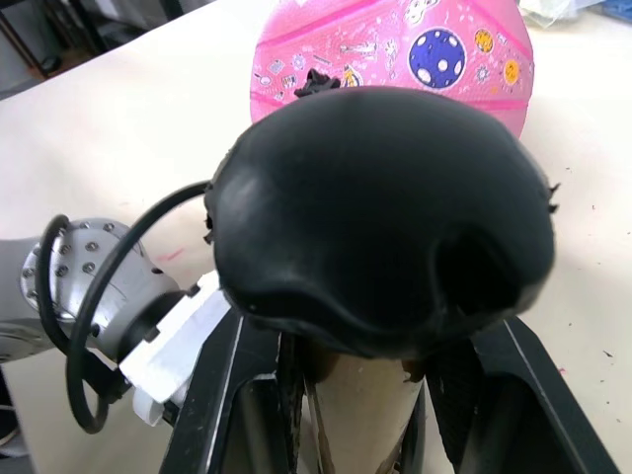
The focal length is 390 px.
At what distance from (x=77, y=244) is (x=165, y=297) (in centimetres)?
5.5

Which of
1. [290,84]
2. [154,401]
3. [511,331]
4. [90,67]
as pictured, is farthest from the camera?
[90,67]

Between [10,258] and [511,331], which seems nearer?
[511,331]

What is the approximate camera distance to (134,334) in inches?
6.92

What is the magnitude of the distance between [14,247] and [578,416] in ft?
0.778

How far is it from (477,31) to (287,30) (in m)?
0.098

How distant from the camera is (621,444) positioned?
16.9 cm

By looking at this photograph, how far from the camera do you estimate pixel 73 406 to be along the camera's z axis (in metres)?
0.159

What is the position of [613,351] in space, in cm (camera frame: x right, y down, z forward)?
(15.4, 5.9, 19.3)

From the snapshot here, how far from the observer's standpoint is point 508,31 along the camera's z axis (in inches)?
6.83

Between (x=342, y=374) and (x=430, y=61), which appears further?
(x=430, y=61)

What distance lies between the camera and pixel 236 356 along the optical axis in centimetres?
6.2

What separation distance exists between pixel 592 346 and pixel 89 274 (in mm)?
260

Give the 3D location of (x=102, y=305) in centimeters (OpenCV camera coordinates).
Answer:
(-9.8, 3.2, 17.6)

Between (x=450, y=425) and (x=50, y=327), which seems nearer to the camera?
(x=450, y=425)

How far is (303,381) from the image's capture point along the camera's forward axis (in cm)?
7.8

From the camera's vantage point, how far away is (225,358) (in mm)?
62

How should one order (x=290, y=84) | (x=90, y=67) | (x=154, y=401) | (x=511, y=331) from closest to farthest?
(x=511, y=331)
(x=154, y=401)
(x=290, y=84)
(x=90, y=67)

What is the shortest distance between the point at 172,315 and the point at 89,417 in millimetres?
61

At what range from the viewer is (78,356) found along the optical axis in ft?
0.504

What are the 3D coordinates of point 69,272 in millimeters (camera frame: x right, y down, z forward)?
(-119, 17, 185)

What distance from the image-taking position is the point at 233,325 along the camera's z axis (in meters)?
0.068

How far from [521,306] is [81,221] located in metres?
0.219
